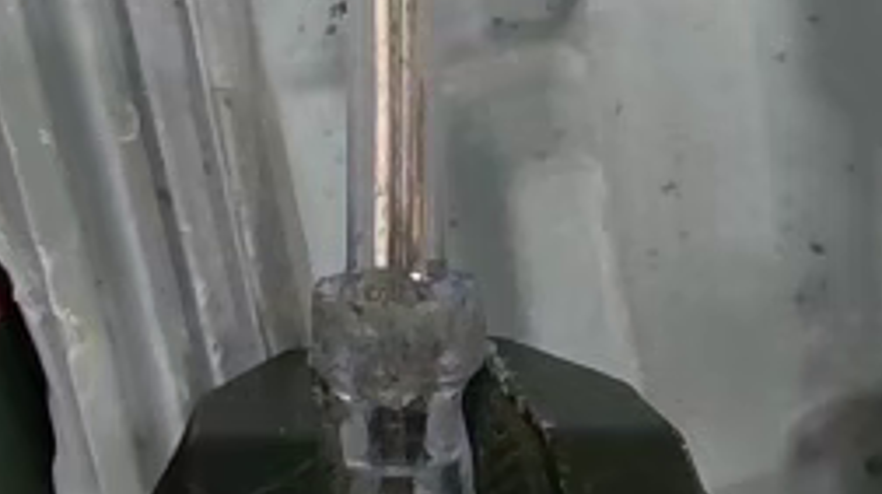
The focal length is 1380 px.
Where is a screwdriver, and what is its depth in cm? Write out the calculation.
Location: (393, 320)
Edges: (319, 286), (469, 284)
Span in pixels = √((469 - 319)² + (286 - 284)²) = 150 px
Real span ≈ 1.0 cm
Depth = focal length · real span / span in pixels = 1380 · 1.0 / 150 = 9.2 cm
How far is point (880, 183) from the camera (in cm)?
12.0
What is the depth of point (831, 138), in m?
0.119
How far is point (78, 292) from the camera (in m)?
0.106
